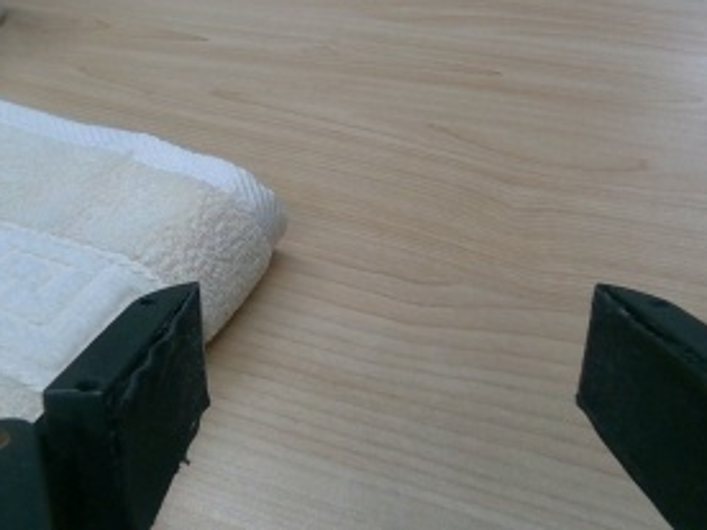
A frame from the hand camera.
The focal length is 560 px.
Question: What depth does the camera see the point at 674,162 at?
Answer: About 9.5 inches.

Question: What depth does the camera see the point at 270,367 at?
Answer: About 7.0 inches.

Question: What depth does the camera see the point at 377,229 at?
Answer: About 8.6 inches.

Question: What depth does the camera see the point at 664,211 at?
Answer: About 8.7 inches.

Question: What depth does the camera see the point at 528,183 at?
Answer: About 9.3 inches.

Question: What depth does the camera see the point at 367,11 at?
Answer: About 13.9 inches.

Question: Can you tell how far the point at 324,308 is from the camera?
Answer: About 7.6 inches.

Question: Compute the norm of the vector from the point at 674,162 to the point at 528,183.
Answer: About 2.6 inches.

